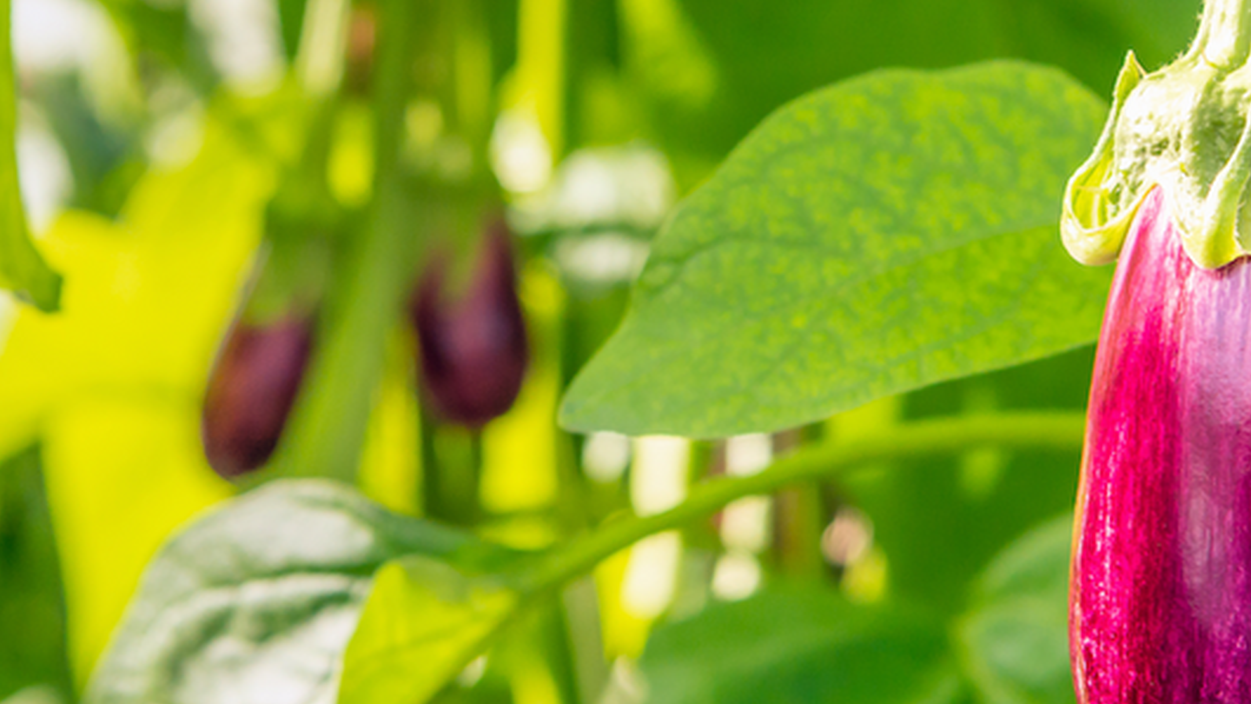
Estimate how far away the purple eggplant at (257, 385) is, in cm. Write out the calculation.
Edges: (291, 312), (227, 479)
Real size: about 3.7 cm
Size in the image = sqrt((291 - 227)^2 + (479 - 312)^2) = 179 px
Focal length: about 2640 px
Distance from the camera = focal length * real size / size in the image = 2640 * 3.7 / 179 = 54.6 cm
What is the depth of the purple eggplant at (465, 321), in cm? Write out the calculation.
Edges: (487, 219), (510, 407)
Real size: about 4.0 cm
Size in the image = sqrt((510 - 487)^2 + (407 - 219)^2) = 189 px
Distance from the camera = focal length * real size / size in the image = 2640 * 4.0 / 189 = 55.9 cm
